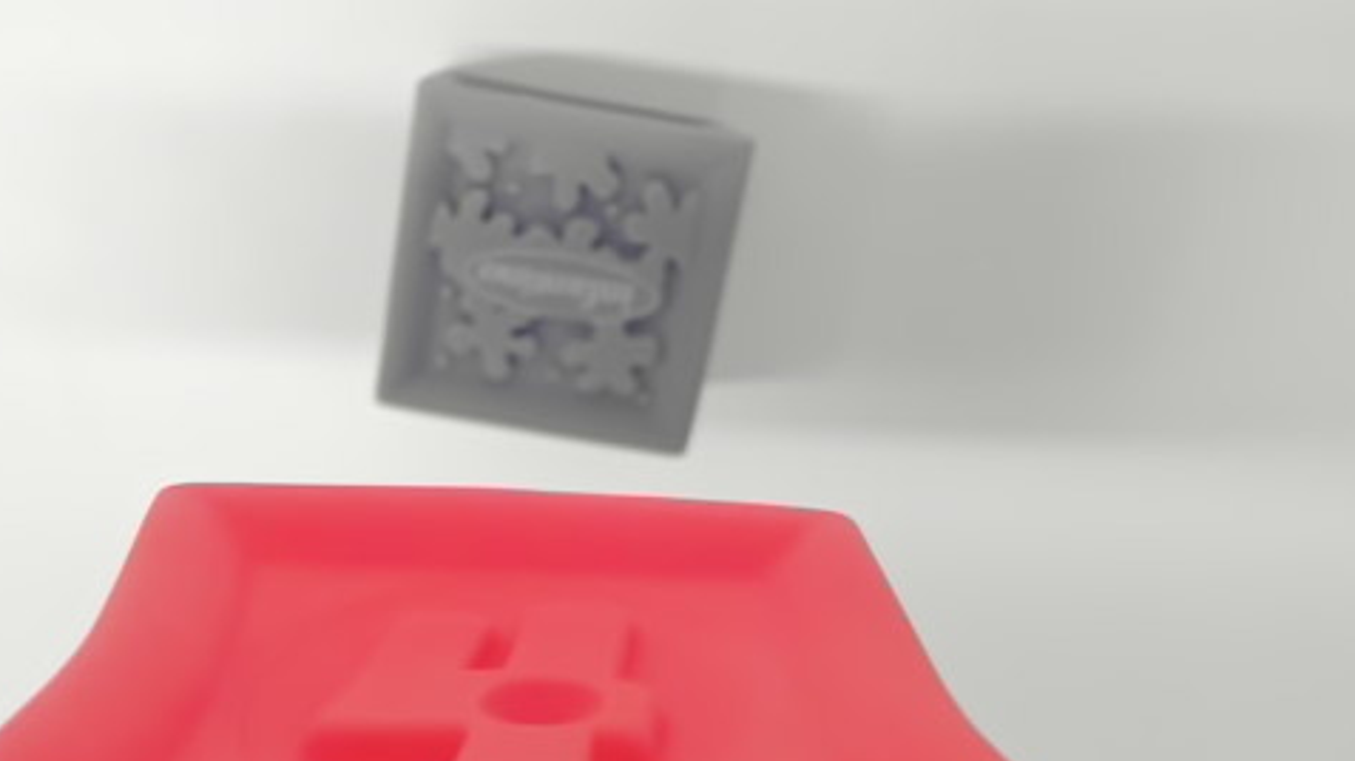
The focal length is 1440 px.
[request] To grasp the grey cube seen at (x=569, y=225), what opening width is needed?
A. 5.4 centimeters
B. 10.8 centimeters
[reply] A
